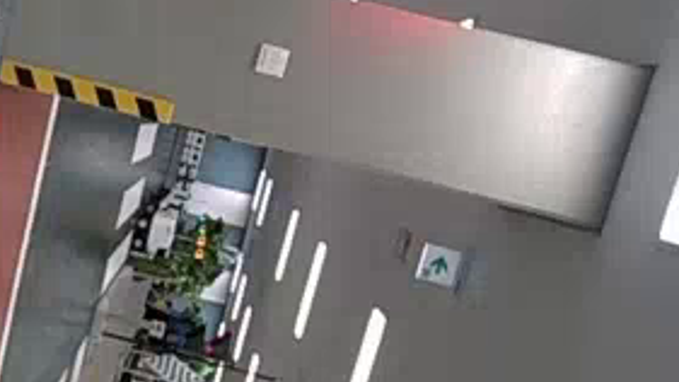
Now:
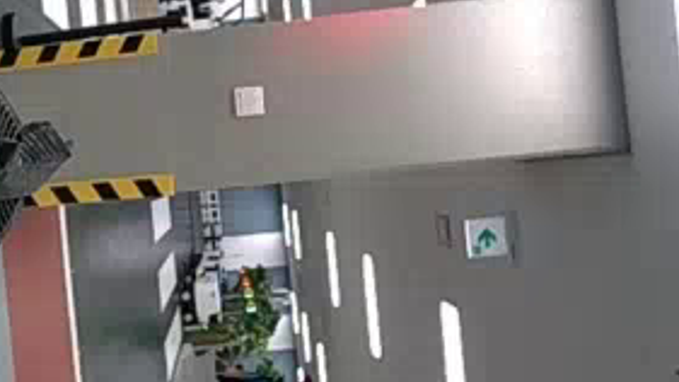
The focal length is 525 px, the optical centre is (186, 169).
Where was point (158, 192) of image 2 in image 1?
[155, 116]
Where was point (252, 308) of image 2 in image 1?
[200, 255]
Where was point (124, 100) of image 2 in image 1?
[153, 16]
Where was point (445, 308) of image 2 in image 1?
[376, 314]
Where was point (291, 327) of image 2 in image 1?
[228, 284]
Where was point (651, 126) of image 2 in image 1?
[629, 216]
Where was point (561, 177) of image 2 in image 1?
[529, 234]
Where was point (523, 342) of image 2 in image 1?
[433, 366]
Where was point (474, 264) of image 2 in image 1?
[419, 285]
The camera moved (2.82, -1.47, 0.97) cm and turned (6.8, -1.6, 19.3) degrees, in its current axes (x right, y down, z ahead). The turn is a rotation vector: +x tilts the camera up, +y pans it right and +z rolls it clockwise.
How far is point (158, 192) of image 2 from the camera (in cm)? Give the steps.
Same point in image 1: (155, 116)
Lens distortion: small
Corrected for the turn = (155, 116) rotated by (-6.8, 1.6, -19.3) degrees = (164, 188)
Parallax in x = 164 - 158 = 6 px, too small to triangulate
Depth ≈ 228.8 cm
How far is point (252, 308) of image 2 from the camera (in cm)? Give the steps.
Same point in image 1: (200, 255)
Lens distortion: small
Corrected for the turn = (200, 255) rotated by (-6.8, 1.6, -19.3) degrees = (254, 307)
Parallax in x = 254 - 252 = 2 px, too small to triangulate
Depth ≈ 954.0 cm
